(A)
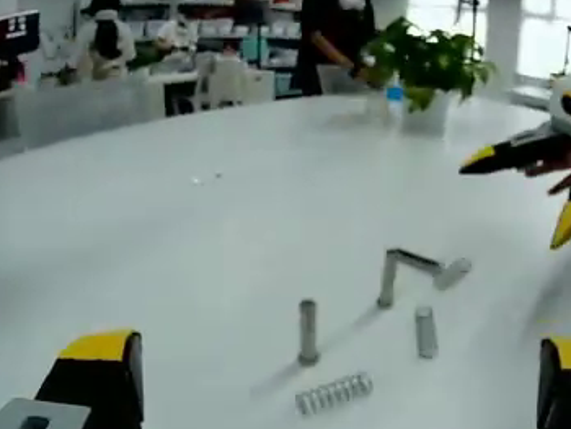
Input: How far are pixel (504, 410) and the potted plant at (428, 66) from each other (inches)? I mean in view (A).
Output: Roughly 35.1 inches in a straight line.
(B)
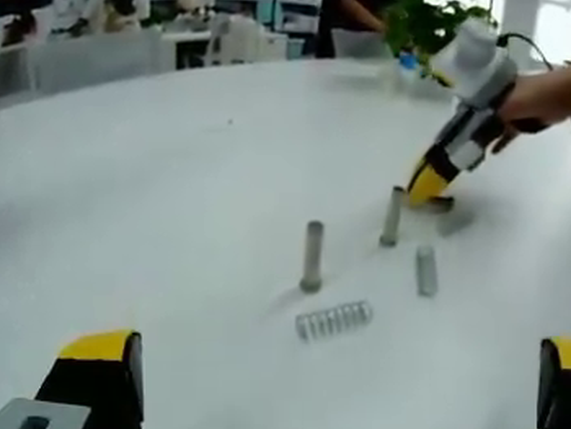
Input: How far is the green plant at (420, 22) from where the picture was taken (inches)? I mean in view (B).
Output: 32.4 inches or so.
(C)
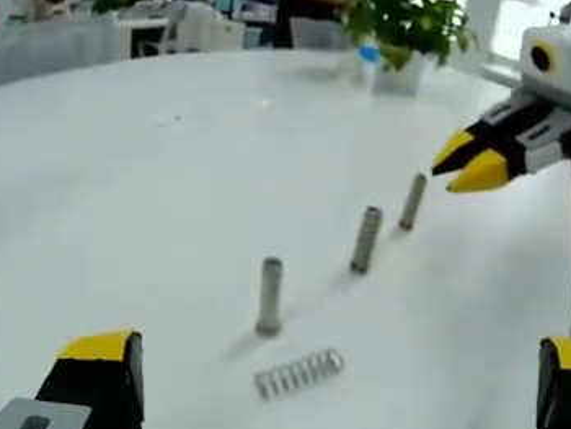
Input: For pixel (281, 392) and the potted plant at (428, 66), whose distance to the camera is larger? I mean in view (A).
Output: It's the potted plant at (428, 66).
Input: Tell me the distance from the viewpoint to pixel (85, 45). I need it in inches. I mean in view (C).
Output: It's about 32.5 inches away.
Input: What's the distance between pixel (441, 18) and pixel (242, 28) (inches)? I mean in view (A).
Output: 118.9 inches
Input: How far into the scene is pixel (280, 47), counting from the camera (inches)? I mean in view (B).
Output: The depth is 122.7 inches.
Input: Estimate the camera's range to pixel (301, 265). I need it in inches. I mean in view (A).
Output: It's 14.6 inches away.
